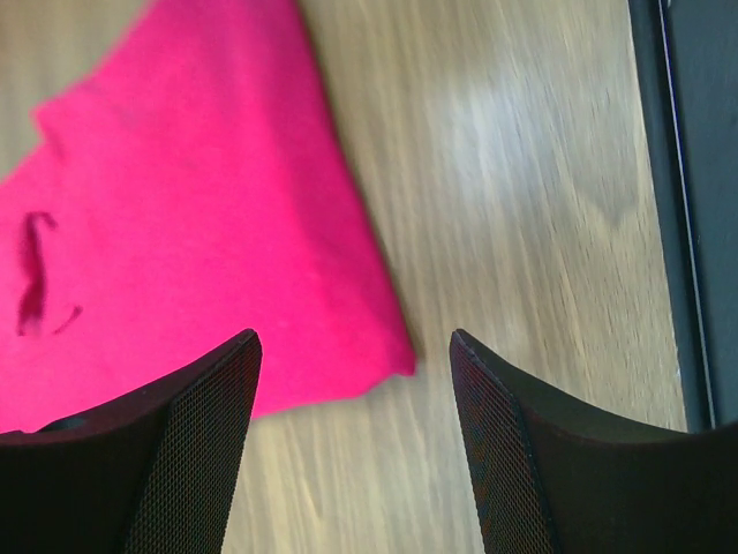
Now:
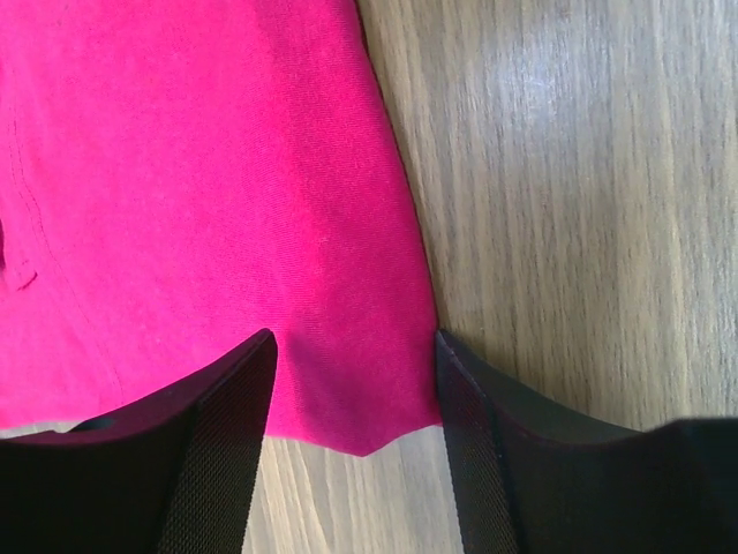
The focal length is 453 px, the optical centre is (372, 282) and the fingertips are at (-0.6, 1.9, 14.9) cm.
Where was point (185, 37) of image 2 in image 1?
[215, 134]
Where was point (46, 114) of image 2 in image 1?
[104, 190]
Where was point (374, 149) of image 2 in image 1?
[346, 198]
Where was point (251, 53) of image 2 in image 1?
[263, 142]
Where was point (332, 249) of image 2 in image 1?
[322, 262]
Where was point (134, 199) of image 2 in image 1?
[169, 247]
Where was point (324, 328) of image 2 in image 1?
[316, 316]
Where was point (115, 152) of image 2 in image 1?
[157, 215]
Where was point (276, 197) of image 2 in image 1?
[281, 234]
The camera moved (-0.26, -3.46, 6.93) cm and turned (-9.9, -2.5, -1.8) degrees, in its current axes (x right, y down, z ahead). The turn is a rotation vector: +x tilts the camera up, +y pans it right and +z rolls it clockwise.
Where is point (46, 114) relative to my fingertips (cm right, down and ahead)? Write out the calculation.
Match in image 1: (104, 190)
Lens distortion: small
Without the rotation = (104, 190) rotated by (9.9, 2.5, 1.8) degrees = (121, 100)
Shift in x = 121 - 46 = 75 px
Pixels from centre = 121 - 372 = -251 px
Depth = (focal length × move right - pixels from centre × move ahead) / shift = (453 × (-0.26) - (-251) × 6.93) / 75 = (-117.78 - (-1739.43)) / 75 = 1621.65 / 75 = 21.6 cm
Right of the camera ≈ -15.7 cm
Down from the camera ≈ -8.1 cm
Offset = (right, down, depth) - fingertips = (-15.7, -8.1, 21.6) - (-0.6, 1.9, 14.9) = (-15.1, -10.0, 6.7) cm
Between the fingers? no
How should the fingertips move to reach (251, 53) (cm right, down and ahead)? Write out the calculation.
Match in image 1: (263, 142)
Lens distortion: small
Without the rotation = (263, 142) rotated by (9.9, 2.5, 1.8) degrees = (283, 49)
Shift in x = 283 - 251 = 32 px
Pixels from centre = 283 - 372 = -89 px
Depth = (focal length × move right - pixels from centre × move ahead) / shift = (453 × (-0.26) - (-89) × 6.93) / 32 = (-117.78 - (-616.77)) / 32 = 498.99 / 32 = 15.6 cm
Right of the camera = (x - centre x) × depth / focal length = (251 - 372) × 15.6 / 453 = -4.2 cm
Down from the camera = (y - centre y) × depth / focal length = (53 - 282) × 15.6 / 453 = -7.9 cm
Offset = (right, down, depth) - fingertips = (-4.2, -7.9, 15.6) - (-0.6, 1.9, 14.9) = (-3.6, -9.8, 0.7) cm
Between the fingers? no
